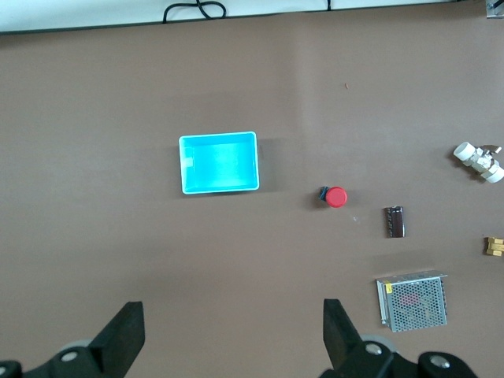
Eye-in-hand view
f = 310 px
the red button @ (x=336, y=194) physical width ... 0.038m
